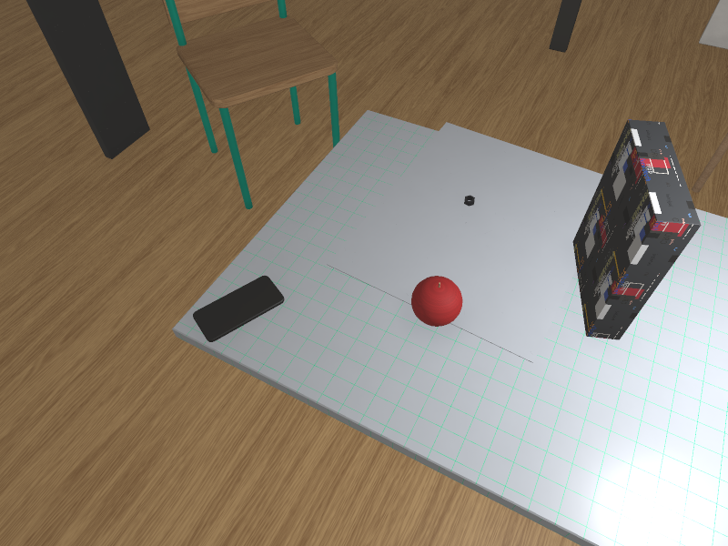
So how far away from us is the phone at pixel <237, 308> in this picture in m? 0.89 m
Identify the one closer to the camera: the spot at pixel <103, 491> or the box at pixel <631, 228>. the box at pixel <631, 228>
depth of the spot at pixel <451, 284>
I need it in m. 0.83 m
Determine the additional camera distance of the spot at pixel <108, 107> over the spot at pixel <73, 319>. I need it in m. 0.38 m
